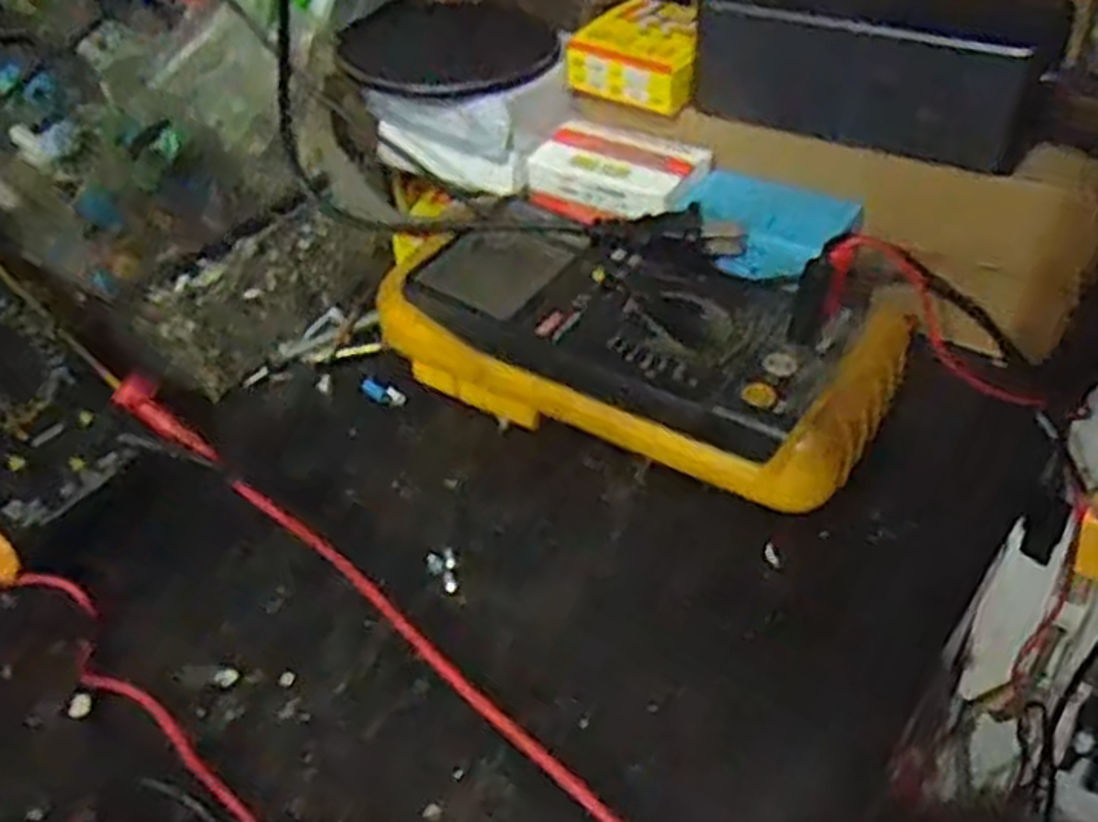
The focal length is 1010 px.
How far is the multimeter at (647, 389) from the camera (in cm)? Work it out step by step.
Edge pixels: (398, 264), (882, 424)
Real size ≈ 19.5 cm
Apparent size = √((882 − 398)² + (424 − 264)²) = 510 px
Depth = focal length × real size ÷ apparent size = 1010 × 19.5 ÷ 510 = 38.6 cm
